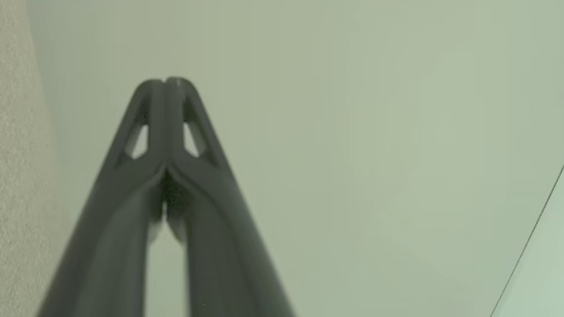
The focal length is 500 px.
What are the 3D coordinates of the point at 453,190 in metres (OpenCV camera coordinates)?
(0.318, 0.052, 1.072)

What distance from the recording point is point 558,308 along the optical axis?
4.494ft

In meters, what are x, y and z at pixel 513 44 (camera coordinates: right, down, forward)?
(0.366, -0.189, 0.879)

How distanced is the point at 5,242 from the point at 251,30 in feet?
1.758

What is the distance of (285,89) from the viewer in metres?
0.861

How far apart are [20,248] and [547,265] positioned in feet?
3.834

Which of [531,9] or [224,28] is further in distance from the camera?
[531,9]

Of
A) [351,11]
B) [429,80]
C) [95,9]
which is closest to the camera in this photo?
[95,9]

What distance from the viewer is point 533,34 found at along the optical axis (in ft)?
2.869

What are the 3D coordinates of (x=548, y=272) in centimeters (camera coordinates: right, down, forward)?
(55.5, 23.2, 127.4)

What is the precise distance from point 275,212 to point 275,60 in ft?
1.121

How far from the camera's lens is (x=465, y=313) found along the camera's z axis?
1.339 metres

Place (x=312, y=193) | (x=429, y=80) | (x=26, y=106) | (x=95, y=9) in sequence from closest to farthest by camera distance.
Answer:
(x=26, y=106), (x=95, y=9), (x=429, y=80), (x=312, y=193)

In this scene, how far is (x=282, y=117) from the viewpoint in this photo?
2.942ft

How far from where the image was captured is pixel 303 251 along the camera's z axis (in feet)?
3.668

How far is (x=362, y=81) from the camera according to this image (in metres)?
0.880

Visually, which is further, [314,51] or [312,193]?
[312,193]

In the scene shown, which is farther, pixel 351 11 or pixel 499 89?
pixel 499 89

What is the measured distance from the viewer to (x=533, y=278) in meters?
1.279

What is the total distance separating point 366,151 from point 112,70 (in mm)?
483

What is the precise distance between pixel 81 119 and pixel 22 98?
490mm

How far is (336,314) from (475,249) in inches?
13.10

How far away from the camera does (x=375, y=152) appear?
38.67 inches
